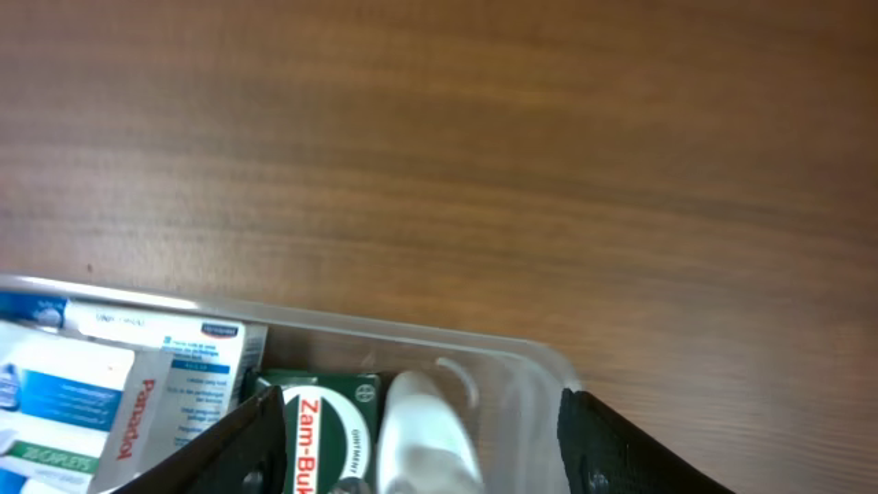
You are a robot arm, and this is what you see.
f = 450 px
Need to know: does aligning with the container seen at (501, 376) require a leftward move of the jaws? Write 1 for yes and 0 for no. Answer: 0
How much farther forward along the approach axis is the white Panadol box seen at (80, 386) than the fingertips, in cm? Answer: 5.1 cm
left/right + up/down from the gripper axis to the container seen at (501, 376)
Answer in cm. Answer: Right 3.5 cm; down 9.3 cm
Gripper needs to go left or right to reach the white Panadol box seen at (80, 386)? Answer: Left
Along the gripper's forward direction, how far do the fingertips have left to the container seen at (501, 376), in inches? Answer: 4.6 in
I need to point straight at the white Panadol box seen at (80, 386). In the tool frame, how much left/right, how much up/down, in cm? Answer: Left 12.8 cm; down 4.1 cm
